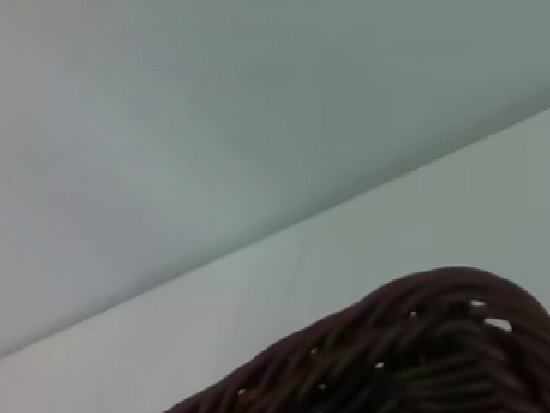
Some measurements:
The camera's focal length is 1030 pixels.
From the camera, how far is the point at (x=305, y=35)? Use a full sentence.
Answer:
The distance from the camera to the point at (x=305, y=35) is 48.8 cm.
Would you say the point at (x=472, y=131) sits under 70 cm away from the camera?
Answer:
yes
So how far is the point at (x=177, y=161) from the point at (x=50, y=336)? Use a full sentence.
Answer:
Measured point to point, the point at (x=177, y=161) and the point at (x=50, y=336) are 20.9 cm apart.
